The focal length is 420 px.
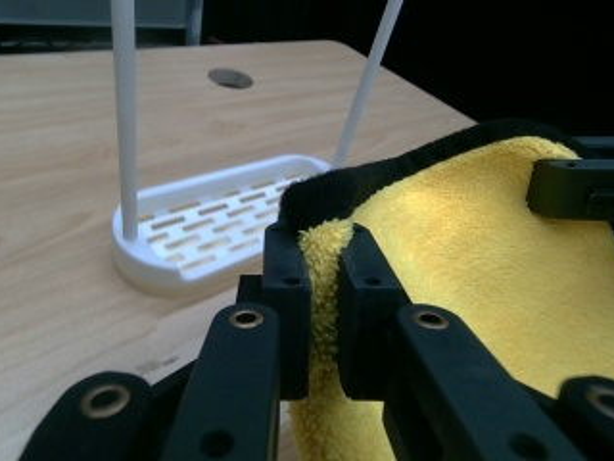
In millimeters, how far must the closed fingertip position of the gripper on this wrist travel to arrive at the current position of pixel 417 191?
52

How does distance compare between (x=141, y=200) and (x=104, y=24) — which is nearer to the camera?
(x=141, y=200)

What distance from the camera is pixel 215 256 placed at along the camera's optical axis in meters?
0.24

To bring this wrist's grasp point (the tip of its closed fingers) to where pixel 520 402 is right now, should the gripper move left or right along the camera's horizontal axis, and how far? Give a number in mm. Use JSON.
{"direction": "right", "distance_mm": 26}

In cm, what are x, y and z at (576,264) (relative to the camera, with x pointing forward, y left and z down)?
(16.3, -10.0, 1.3)

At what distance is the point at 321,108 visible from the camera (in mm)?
446

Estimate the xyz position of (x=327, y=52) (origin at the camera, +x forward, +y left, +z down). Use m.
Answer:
(0.590, -0.027, -0.250)

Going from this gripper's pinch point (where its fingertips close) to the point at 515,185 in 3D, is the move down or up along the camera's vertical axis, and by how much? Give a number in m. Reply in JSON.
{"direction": "up", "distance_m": 0.025}

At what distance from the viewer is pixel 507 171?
0.17m

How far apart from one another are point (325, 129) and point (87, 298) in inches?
10.98

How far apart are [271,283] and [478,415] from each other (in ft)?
0.13

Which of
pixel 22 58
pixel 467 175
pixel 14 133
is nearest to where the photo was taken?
pixel 467 175

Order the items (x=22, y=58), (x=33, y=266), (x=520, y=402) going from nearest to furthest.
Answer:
(x=520, y=402) < (x=33, y=266) < (x=22, y=58)

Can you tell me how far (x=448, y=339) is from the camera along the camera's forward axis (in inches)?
2.62

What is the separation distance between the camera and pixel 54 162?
27.5cm

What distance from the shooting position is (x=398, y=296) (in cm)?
7.8

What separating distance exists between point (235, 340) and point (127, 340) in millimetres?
157

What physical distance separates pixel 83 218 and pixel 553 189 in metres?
0.24

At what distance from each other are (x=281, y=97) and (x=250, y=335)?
409 mm

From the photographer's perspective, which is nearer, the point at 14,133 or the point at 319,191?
the point at 319,191

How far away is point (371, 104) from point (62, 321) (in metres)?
0.40

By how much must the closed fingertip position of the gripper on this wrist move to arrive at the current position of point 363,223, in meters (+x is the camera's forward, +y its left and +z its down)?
(0.006, -0.016, -0.009)

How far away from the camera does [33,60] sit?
368 millimetres

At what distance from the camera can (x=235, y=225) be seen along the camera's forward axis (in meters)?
0.26

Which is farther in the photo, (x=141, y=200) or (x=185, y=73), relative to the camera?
(x=185, y=73)

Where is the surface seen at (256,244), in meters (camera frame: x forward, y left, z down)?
(0.249, 0.031, 0.009)

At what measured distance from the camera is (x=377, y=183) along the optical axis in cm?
13.1
